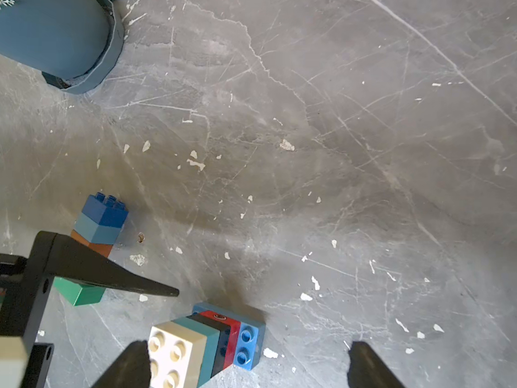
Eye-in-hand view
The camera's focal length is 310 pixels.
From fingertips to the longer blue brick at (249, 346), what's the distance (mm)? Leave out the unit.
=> 172
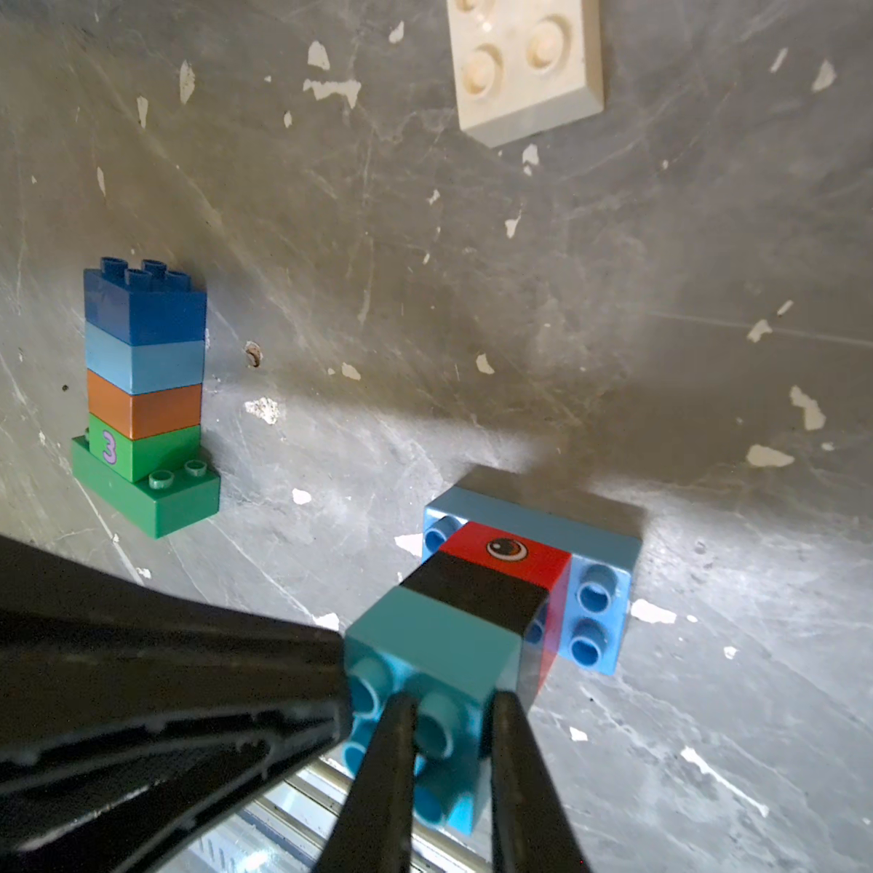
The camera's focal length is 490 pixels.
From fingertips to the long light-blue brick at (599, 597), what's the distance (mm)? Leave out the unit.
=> 51
